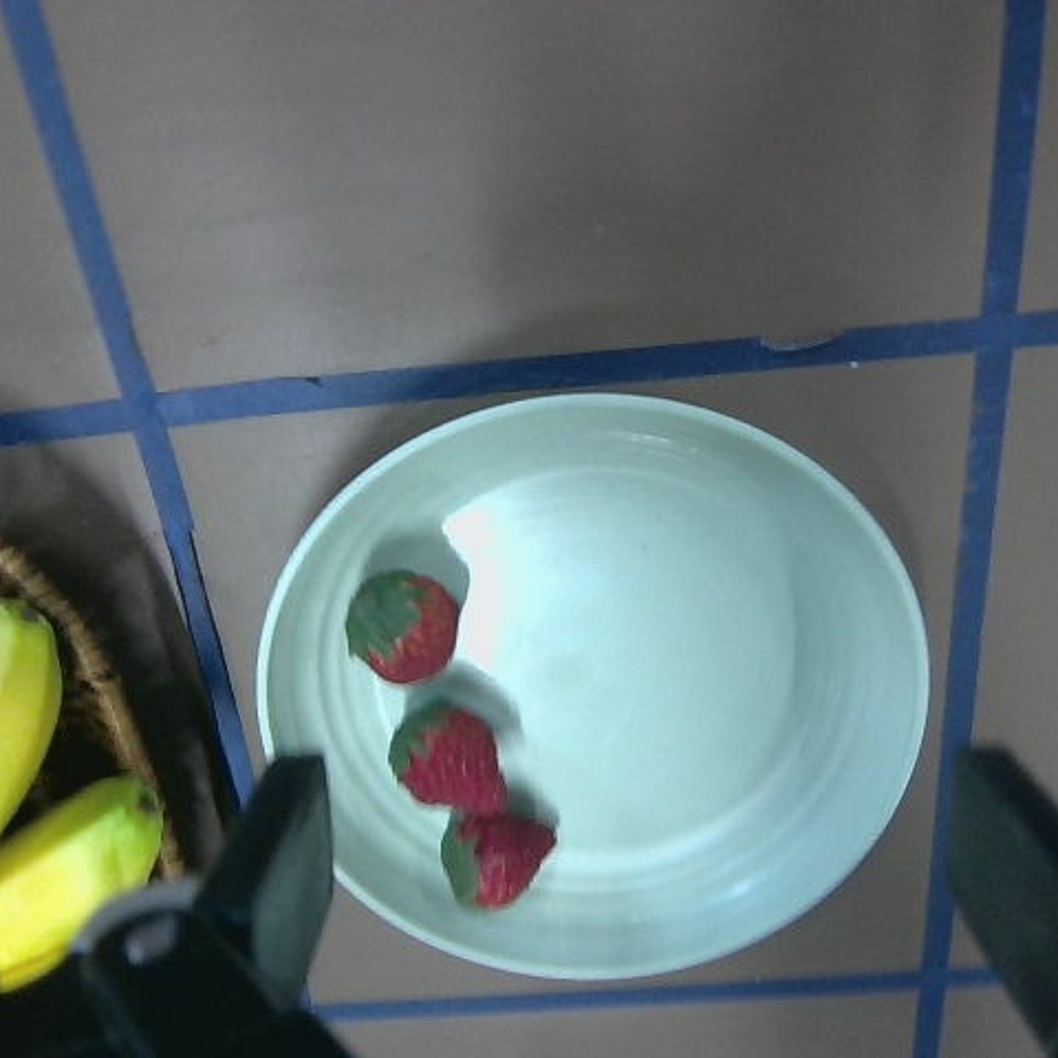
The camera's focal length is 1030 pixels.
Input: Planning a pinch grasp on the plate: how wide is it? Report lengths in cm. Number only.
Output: 19.4
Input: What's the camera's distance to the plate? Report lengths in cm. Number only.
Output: 31.3
